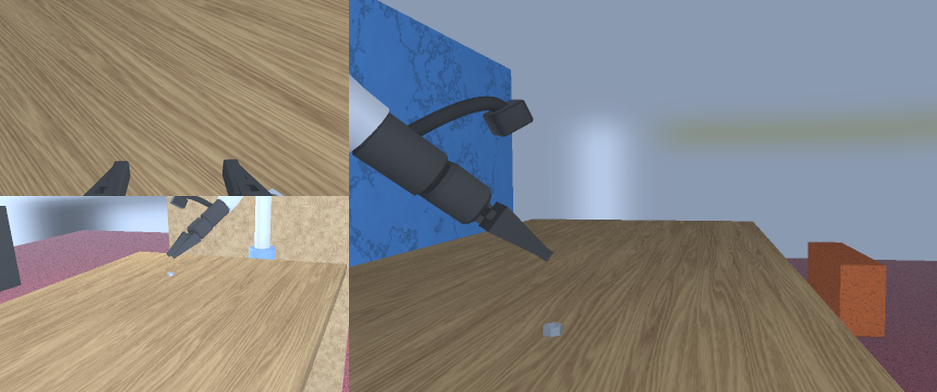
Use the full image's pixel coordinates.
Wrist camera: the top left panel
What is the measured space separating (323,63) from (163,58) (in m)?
0.174

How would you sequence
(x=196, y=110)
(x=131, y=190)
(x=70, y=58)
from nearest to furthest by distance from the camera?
1. (x=131, y=190)
2. (x=196, y=110)
3. (x=70, y=58)

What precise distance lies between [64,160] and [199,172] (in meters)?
0.129

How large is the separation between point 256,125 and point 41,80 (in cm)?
25.0

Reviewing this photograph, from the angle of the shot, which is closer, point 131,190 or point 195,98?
point 131,190

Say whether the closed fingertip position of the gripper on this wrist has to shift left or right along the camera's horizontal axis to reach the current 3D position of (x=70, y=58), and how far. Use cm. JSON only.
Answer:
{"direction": "left", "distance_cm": 13.3}

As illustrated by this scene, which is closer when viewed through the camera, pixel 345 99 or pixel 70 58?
pixel 345 99

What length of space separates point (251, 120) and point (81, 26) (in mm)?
259

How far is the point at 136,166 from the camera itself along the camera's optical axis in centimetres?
19.6

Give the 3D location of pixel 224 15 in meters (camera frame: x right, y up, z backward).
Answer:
(0.066, 0.109, -0.282)

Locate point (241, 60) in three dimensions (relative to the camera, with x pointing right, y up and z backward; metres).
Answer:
(0.076, 0.043, -0.242)

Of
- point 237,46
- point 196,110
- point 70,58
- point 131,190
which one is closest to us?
point 131,190

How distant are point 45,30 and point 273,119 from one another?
1.050 ft

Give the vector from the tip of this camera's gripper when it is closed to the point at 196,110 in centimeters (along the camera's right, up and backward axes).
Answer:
(2.1, 2.7, -9.6)

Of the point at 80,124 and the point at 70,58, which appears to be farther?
the point at 70,58

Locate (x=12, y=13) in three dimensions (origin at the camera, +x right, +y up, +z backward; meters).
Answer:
(-0.256, 0.134, -0.341)

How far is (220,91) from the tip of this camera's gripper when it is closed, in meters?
0.123

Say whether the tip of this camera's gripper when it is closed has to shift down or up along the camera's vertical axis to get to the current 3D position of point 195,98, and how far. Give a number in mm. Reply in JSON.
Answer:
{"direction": "up", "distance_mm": 39}

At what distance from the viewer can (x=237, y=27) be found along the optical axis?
0.880 ft

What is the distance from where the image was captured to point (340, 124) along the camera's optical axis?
0.634 ft

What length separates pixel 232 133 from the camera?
0.201 metres

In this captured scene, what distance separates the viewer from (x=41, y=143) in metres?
0.219

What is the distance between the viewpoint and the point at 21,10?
34.2cm

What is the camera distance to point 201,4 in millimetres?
299

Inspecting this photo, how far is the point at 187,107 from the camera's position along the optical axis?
22.0 centimetres

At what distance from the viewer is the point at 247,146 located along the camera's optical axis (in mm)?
193

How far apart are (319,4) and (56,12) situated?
368 mm
